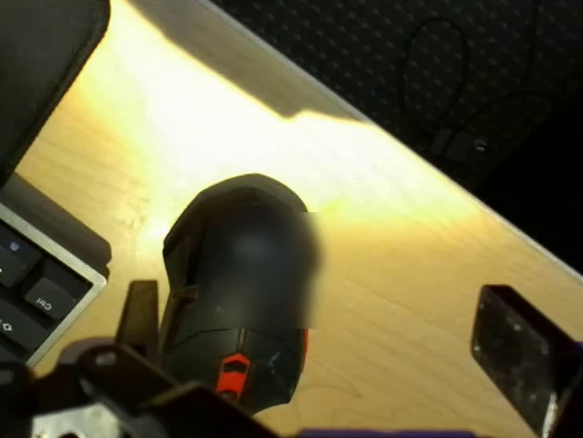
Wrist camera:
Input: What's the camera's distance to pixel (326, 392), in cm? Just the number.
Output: 30.7
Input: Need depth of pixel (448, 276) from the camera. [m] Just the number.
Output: 0.291
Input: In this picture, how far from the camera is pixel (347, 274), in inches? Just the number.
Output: 11.1
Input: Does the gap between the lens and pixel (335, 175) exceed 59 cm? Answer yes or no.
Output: No.
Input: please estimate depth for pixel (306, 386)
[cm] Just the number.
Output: 30.4
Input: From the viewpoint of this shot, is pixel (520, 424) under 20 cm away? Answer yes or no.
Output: No.
